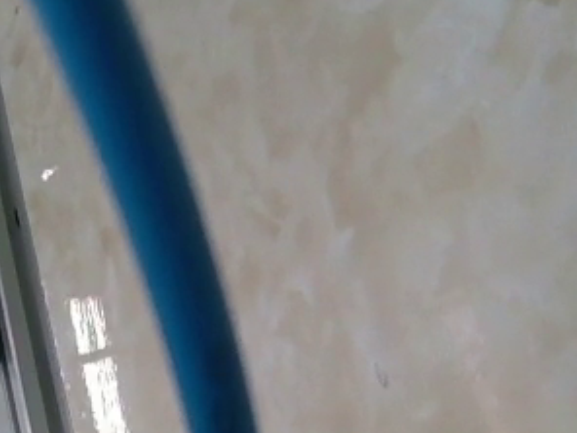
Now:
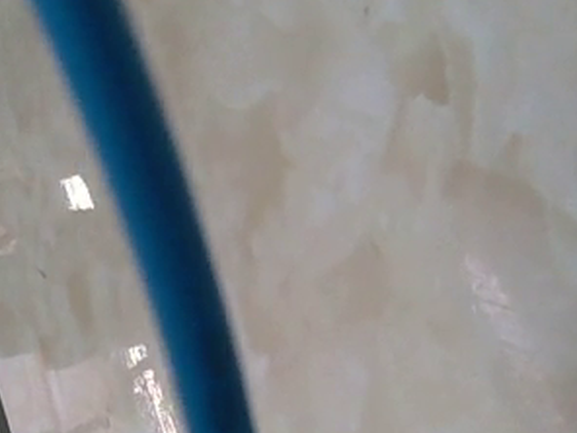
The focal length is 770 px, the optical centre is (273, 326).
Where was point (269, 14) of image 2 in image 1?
out of view
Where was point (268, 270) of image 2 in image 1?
[364, 151]
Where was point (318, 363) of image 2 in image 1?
[404, 229]
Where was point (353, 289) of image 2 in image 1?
[448, 163]
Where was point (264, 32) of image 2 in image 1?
out of view
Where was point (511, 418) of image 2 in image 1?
out of view
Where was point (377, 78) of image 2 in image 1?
out of view
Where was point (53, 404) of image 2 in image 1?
[106, 293]
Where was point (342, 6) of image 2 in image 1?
out of view
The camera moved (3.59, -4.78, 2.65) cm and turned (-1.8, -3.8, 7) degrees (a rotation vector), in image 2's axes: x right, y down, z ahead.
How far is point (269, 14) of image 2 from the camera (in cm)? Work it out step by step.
In image 1: out of view, so can't triangulate
Depth ≈ 18.4 cm
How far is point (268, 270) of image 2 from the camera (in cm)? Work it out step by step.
In image 1: (364, 151)
Lens distortion: small
Without the rotation = (364, 151) rotated by (1.8, 3.8, -7) degrees = (393, 111)
Shift in y = 111 - 270 = -159 px
Pixels from centre = 111 - 326 = -215 px
Depth = (focal length * move down - pixels from centre * move ahead) / shift = (770 * (-4.78) - (-215) * 2.65) / (-159) = (-3680.6 - (-569.75)) / (-159) = -3110.85 / (-159) = 19.6 cm
